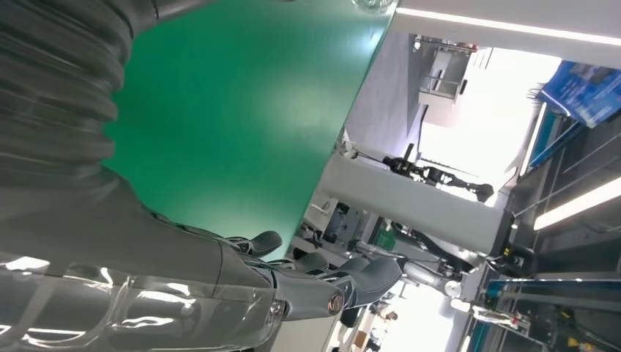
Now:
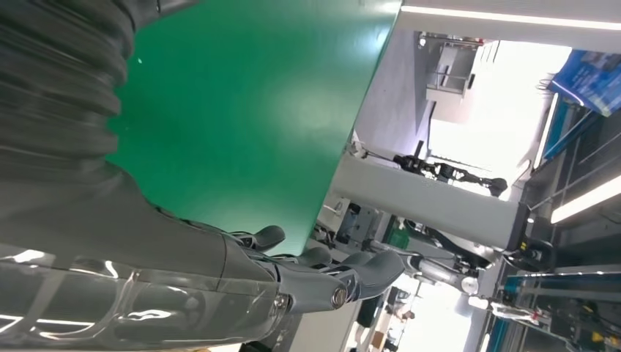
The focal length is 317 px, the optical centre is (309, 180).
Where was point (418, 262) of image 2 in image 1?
[403, 264]
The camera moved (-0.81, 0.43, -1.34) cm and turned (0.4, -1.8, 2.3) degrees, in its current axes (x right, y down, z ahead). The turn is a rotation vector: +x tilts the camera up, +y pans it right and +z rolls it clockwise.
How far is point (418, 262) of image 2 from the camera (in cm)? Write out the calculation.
Match in image 1: (403, 264)
Lens distortion: small
Without the rotation = (403, 264) rotated by (-0.4, 1.8, -2.3) degrees = (418, 263)
Disparity in y = 263 − 262 = 1 px, too small to triangulate
Depth ≈ 161.6 cm
